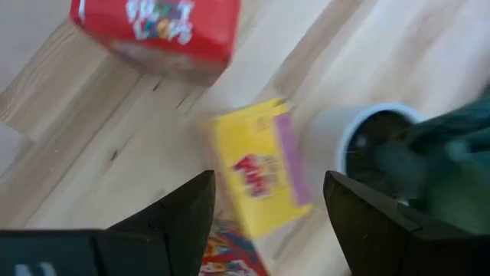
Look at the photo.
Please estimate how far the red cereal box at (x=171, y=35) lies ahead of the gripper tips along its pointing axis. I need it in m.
0.029
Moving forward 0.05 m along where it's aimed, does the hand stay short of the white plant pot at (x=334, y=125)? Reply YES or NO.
YES
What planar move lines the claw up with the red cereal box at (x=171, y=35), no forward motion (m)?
left by 0.047, up by 0.060
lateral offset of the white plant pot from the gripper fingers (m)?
right by 0.065
